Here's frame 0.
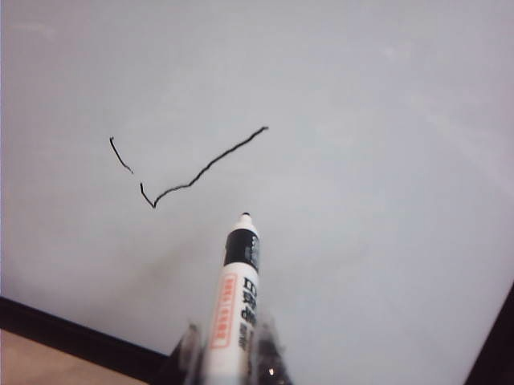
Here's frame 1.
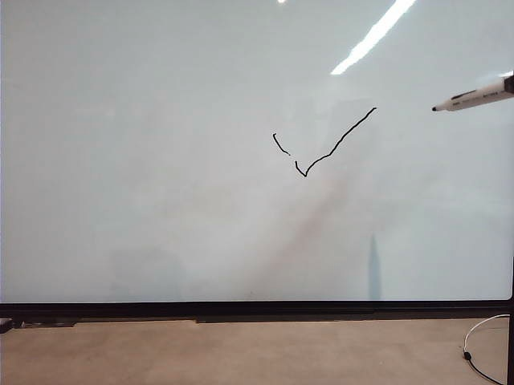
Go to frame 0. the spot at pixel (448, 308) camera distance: 28.9 cm
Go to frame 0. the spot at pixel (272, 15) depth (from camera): 25.7 cm
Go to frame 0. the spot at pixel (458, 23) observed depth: 22.8 cm
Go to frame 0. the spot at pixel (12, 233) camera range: 40.5 cm
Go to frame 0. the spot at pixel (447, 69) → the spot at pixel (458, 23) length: 2.7 cm
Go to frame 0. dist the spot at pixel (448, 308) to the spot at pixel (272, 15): 26.0 cm
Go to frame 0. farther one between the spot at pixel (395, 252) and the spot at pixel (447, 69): the spot at pixel (395, 252)
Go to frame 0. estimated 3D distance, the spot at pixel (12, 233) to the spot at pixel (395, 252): 39.8 cm
